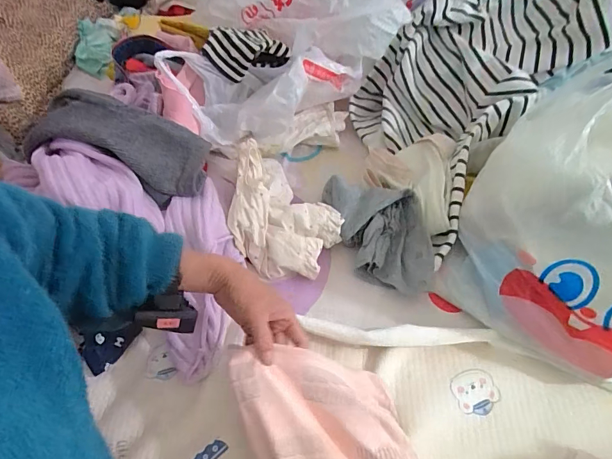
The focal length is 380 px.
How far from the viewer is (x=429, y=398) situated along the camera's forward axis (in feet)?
1.562

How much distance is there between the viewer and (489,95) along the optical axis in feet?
2.101

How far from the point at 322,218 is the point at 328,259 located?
6.5 centimetres

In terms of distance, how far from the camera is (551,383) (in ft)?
1.599

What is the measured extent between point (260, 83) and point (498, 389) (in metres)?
0.619

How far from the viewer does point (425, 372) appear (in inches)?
19.29

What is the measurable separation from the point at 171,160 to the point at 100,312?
0.870 ft

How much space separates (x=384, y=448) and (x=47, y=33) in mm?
1055

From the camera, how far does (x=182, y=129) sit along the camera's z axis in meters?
0.570

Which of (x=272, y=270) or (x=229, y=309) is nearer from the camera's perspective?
(x=229, y=309)

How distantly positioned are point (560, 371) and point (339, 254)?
0.317m

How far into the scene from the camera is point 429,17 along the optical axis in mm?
682

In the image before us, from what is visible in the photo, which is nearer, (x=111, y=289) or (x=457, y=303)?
(x=111, y=289)

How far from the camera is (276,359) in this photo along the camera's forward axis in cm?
41.4

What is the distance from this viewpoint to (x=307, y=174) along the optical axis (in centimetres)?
71.4

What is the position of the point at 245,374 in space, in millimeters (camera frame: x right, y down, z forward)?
(-65, 156, 398)

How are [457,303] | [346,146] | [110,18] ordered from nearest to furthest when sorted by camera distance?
[457,303] → [346,146] → [110,18]

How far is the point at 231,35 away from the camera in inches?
25.40

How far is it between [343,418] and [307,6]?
0.691 m

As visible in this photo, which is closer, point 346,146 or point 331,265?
point 331,265

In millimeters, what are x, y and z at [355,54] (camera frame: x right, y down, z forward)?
(86, -311, 723)

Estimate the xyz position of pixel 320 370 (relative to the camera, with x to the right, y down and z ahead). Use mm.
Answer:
(15, 157, 417)

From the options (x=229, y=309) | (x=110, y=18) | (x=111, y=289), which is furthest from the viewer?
(x=110, y=18)
